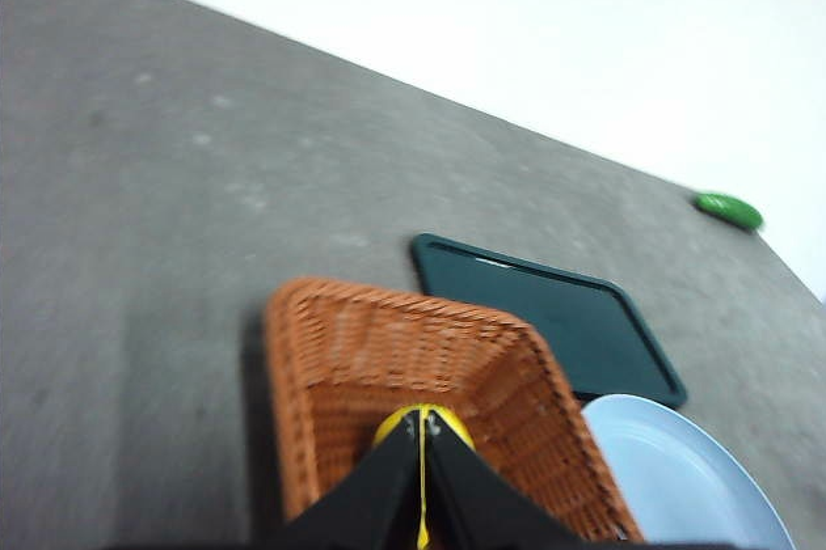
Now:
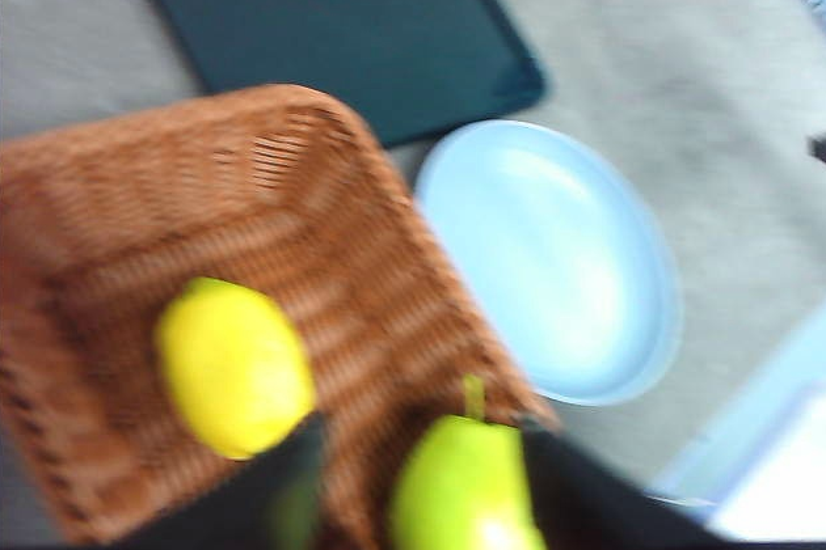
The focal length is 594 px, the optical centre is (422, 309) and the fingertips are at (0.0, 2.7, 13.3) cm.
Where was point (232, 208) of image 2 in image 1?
[435, 387]
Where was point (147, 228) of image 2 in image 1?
[379, 376]
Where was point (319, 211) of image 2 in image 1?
[495, 405]
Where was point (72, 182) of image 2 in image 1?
[356, 320]
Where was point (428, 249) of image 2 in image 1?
[588, 443]
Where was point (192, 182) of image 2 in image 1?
[421, 354]
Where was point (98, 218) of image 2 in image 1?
[355, 353]
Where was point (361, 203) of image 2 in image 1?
[534, 402]
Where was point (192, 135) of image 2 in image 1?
[437, 320]
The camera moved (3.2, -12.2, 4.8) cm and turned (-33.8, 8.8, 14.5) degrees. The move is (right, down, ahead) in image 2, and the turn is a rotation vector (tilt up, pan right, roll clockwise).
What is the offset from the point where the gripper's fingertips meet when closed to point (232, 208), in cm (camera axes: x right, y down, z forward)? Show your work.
Match in image 1: (435, 387)
Lens distortion: small
Corrected for the turn = (435, 387) rotated by (33.8, -8.8, -14.5) degrees = (310, 24)
Disparity in y = 24 - 208 = -184 px
Pixels from centre = 24 - 309 = -285 px
Depth = (focal length * move down - pixels from centre * move ahead) / disparity = (594 * (-12.2) - (-285) * 4.8) / (-184) = (-7246.8 - (-1368)) / (-184) = -5878.8 / (-184) = 31.9 cm
Right of the camera = (x - centre x) * depth / focal length = (232 - 422) * 31.9 / 594 = -10.2 cm
Down from the camera = (y - centre y) * depth / focal length = (208 - 309) * 31.9 / 594 = -5.4 cm
Offset = (right, down, depth) - fingertips = (-10.2, -5.4, 31.9) - (0.0, 2.7, 13.3) = (-10.2, -8.1, 18.6) cm
Is that point where the fingertips would close? no
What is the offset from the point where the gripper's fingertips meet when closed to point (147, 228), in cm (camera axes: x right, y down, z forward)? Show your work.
Match in image 1: (379, 376)
Lens distortion: small
Corrected for the turn = (379, 376) rotated by (33.8, -8.8, -14.5) degrees = (245, 26)
Disparity in y = 26 - 228 = -202 px
Pixels from centre = 26 - 309 = -283 px
Depth = (focal length * move down - pixels from centre * move ahead) / disparity = (594 * (-12.2) - (-283) * 4.8) / (-202) = (-7246.8 - (-1358.4)) / (-202) = -5888.4 / (-202) = 29.2 cm
Right of the camera = (x - centre x) * depth / focal length = (147 - 422) * 29.2 / 594 = -13.5 cm
Down from the camera = (y - centre y) * depth / focal length = (228 - 309) * 29.2 / 594 = -4.0 cm
Offset = (right, down, depth) - fingertips = (-13.5, -4.0, 29.2) - (0.0, 2.7, 13.3) = (-13.5, -6.7, 15.9) cm
Is that point where the fingertips would close? no
